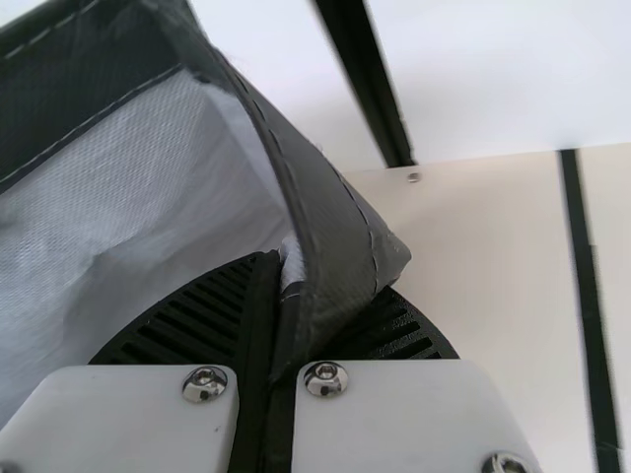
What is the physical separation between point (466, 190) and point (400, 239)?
0.10 metres

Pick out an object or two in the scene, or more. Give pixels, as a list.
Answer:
- bag (329,227)

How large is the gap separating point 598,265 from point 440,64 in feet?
0.81

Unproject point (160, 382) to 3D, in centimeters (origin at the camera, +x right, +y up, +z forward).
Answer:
(-2.7, -2.5, 6.6)

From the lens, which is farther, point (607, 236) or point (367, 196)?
point (367, 196)

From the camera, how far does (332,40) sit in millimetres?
339

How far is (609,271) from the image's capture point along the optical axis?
0.36 meters

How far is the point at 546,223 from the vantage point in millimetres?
405

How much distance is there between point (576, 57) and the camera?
0.32 m

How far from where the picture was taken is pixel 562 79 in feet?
1.12

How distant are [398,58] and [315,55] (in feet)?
0.25

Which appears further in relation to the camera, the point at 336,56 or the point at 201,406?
the point at 336,56

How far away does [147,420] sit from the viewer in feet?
0.20

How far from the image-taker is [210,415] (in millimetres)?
62

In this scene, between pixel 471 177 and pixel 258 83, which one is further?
pixel 471 177

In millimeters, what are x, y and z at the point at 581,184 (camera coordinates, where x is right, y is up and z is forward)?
(281, 54, 407)

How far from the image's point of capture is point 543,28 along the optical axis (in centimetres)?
30.0

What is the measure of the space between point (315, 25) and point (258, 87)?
0.10 m
